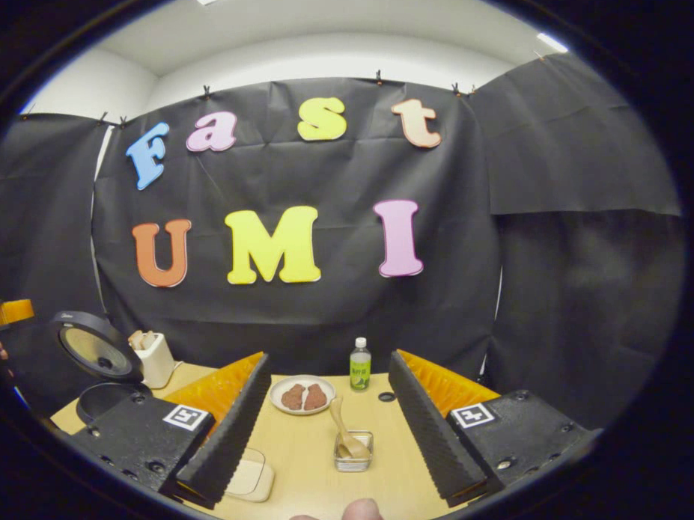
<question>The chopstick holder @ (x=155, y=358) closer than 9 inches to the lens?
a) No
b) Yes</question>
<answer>a</answer>
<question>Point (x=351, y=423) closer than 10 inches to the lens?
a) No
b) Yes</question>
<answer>a</answer>
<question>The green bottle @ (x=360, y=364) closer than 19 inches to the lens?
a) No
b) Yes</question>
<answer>a</answer>
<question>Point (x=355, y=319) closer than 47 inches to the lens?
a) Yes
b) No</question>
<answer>a</answer>
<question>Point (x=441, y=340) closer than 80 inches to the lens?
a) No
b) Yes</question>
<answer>b</answer>
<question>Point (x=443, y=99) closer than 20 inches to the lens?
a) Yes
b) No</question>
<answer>b</answer>
